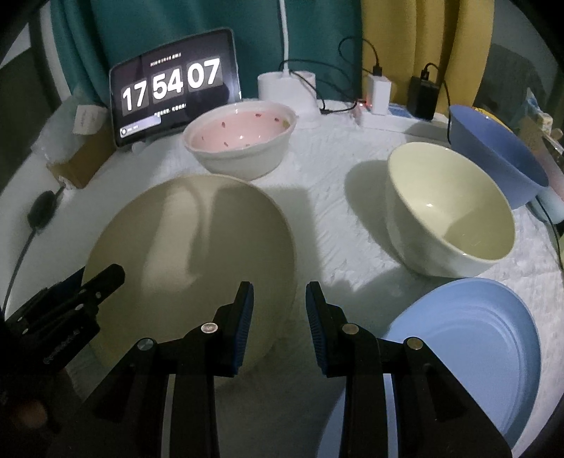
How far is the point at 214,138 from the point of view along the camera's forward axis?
24.0 cm

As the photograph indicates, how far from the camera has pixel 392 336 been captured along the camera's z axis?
0.313ft

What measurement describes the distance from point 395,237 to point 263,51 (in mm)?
348

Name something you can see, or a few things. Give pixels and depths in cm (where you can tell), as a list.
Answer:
- light blue plate (468, 353)
- dim table (317, 169): 23.0 cm
- tablet clock (176, 94): 27.9 cm
- large cream plate (197, 247): 17.6 cm
- dark blue bowl (493, 150)
- cream bowl (448, 211): 16.6 cm

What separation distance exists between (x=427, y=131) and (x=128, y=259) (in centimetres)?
43.3

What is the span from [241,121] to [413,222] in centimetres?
22.7

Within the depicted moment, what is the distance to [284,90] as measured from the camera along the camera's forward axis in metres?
0.277

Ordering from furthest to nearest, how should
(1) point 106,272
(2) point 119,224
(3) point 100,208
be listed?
(3) point 100,208 → (2) point 119,224 → (1) point 106,272

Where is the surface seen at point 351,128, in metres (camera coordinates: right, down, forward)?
(0.106, -0.151, 0.286)

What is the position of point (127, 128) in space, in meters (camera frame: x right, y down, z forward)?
(-0.270, -0.179, 0.284)

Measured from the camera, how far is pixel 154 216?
0.185 m

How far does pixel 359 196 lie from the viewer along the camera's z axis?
20.1cm

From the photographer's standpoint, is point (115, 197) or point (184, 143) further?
point (115, 197)

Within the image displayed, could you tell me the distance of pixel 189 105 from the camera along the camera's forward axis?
29.1 cm

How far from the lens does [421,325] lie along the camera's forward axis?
0.103 meters

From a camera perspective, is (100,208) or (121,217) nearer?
(121,217)

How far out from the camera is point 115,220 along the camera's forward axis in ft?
0.562
